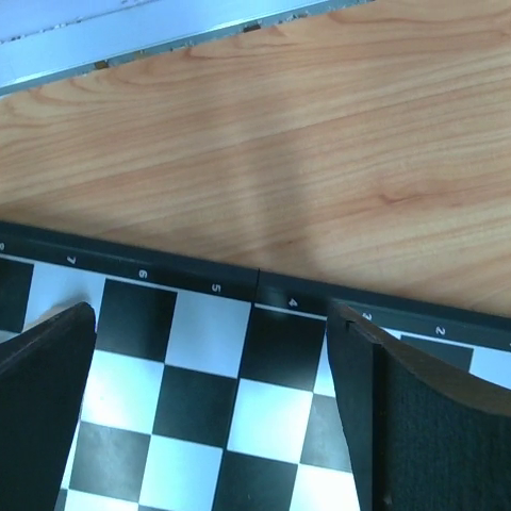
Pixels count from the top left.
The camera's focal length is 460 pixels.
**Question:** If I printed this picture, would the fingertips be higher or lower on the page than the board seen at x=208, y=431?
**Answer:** higher

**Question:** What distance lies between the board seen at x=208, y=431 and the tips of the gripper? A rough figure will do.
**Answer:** 7 cm

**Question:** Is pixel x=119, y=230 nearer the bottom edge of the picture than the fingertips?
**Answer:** no

